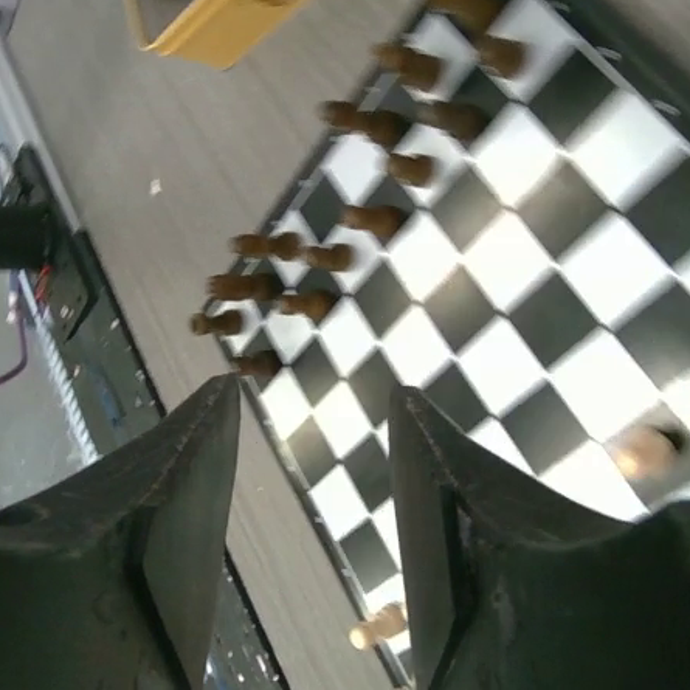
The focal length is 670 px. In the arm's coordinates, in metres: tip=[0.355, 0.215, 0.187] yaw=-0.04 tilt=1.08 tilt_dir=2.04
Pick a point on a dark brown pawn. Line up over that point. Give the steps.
Dark brown pawn: at (417, 69)
Where the gripper would land: (586, 361)
Error right in the picture ≈ -0.065 m
Error up in the picture ≈ 0.126 m
Picture right, in the arm's axes = (cos(yaw), sin(yaw)) = (cos(-0.04), sin(-0.04)) = (0.999, -0.040)
Picture up, in the arm's axes = (-sin(yaw), cos(yaw)) = (0.040, 0.999)
Move = error right × picture right + error up × picture up = -0.065 × (0.999, -0.040) + 0.126 × (0.040, 0.999) = (-0.060, 0.128) m
Goal = tip + move = (0.355, 0.215) + (-0.060, 0.128) = (0.295, 0.343) m
Length of the move = √((-0.060)² + 0.128²) = 0.141 m
Lined up before the move (within 0.02 m)? 0.141 ≥ 0.02, so no
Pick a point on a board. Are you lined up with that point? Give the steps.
Board: at (608, 251)
Where the gripper would land: (586, 361)
Error right in the picture ≈ 0.009 m
Error up in the picture ≈ 0.042 m
Picture right, in the arm's axes = (cos(yaw), sin(yaw)) = (cos(-0.04), sin(-0.04)) = (0.999, -0.040)
Picture up, in the arm's axes = (-sin(yaw), cos(yaw)) = (0.040, 0.999)
Move = error right × picture right + error up × picture up = 0.009 × (0.999, -0.040) + 0.042 × (0.040, 0.999) = (0.011, 0.042) m
Goal = tip + move = (0.355, 0.215) + (0.011, 0.042) = (0.366, 0.257) m
Length of the move = √(0.011² + 0.042²) = 0.043 m
Lined up (within 0.02 m)? 0.043 ≥ 0.02, so no
